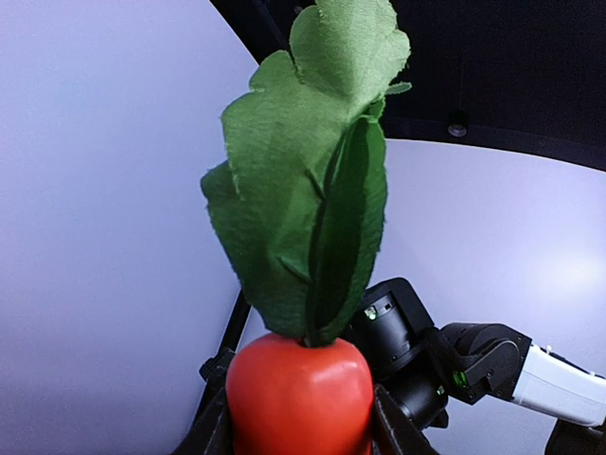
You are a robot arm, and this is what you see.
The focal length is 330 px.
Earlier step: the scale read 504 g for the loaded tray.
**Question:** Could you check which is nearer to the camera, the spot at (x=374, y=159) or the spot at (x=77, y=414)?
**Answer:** The spot at (x=374, y=159)

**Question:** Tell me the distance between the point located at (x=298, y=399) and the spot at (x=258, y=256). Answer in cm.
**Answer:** 3.5 cm

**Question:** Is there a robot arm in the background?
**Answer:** Yes, a black and white robot arm is visible in the background.

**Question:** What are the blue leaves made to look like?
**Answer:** The leaves are green, not blue; they look like plant leaves.

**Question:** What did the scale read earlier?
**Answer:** 504 g

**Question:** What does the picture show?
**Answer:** A shiny red object with green fabric-like leaves sits between black gripper fingers, with a robot arm and pale walls behind it.

